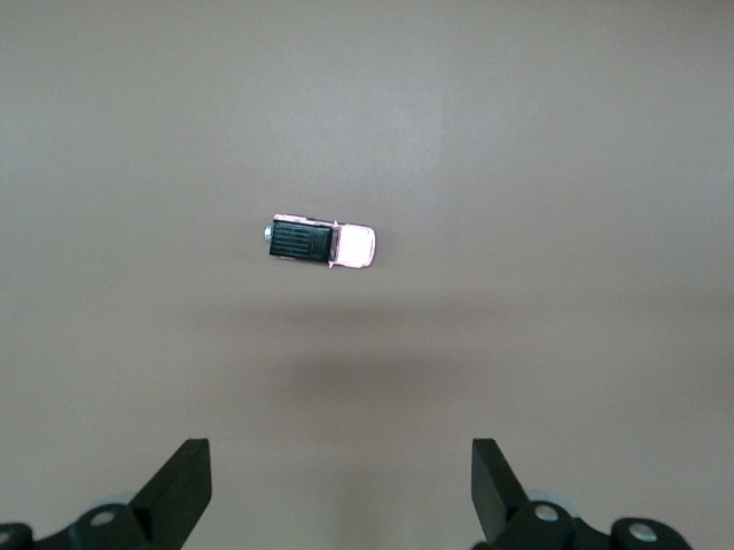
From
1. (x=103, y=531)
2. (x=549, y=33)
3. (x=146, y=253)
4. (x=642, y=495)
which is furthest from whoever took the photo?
(x=642, y=495)

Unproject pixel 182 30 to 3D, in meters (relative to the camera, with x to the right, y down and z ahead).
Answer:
(-0.221, -0.295, 0.520)

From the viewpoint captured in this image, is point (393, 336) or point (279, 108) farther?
point (393, 336)

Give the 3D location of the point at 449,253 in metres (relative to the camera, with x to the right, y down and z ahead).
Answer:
(0.100, -0.033, 0.567)

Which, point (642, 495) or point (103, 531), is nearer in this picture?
point (103, 531)

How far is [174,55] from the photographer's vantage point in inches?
20.65

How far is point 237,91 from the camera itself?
0.532 metres

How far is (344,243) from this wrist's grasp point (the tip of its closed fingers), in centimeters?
38.8

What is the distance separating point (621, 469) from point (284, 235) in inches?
22.11

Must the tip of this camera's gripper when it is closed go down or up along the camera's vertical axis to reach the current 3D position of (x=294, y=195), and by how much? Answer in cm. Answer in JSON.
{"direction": "up", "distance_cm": 16.8}

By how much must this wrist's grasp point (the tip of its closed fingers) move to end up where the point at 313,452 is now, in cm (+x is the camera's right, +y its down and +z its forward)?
(-6.9, 17.6, 45.0)

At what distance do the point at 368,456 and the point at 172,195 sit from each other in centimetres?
43.3

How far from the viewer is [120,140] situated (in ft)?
1.778

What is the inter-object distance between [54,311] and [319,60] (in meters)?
0.470

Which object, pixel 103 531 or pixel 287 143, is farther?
pixel 287 143

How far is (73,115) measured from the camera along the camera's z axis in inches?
21.13

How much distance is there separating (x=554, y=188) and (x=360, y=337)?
0.310 meters

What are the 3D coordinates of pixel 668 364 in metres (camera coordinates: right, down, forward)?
(0.400, 0.114, 0.592)

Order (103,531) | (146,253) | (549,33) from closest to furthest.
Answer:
1. (103,531)
2. (549,33)
3. (146,253)

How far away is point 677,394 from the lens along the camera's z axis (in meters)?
0.600

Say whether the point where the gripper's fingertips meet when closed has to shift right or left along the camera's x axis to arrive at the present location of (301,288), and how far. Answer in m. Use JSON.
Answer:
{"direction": "left", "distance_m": 0.079}

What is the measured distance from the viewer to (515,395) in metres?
0.600

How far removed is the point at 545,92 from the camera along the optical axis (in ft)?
1.747

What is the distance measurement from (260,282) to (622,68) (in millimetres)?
514

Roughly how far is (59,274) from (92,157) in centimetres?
15.8

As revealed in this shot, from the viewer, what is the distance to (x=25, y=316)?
581 millimetres

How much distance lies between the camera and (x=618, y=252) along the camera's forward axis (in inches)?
22.29
